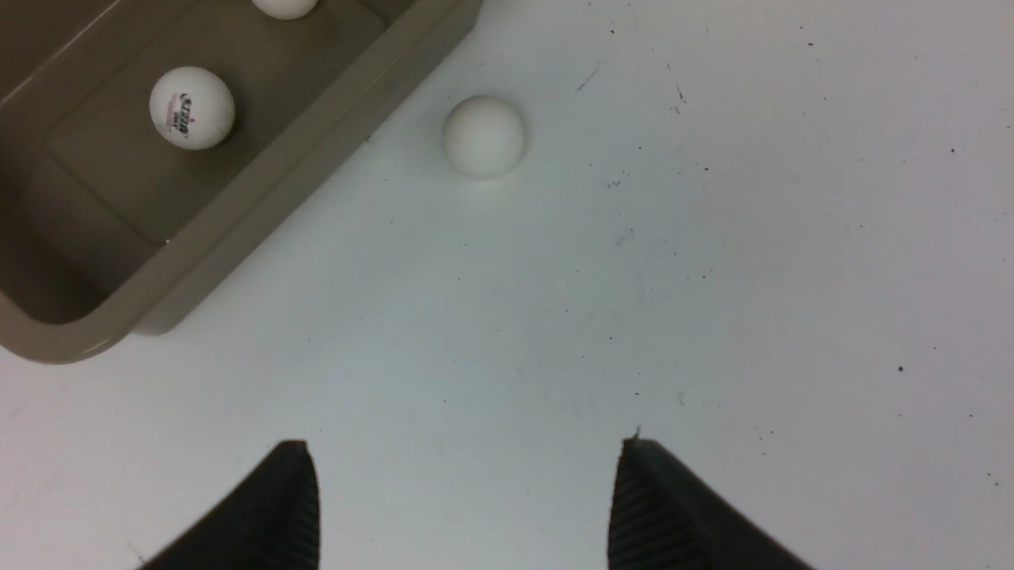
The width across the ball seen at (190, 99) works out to 4.0 cm.
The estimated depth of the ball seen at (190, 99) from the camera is 39.1 cm.
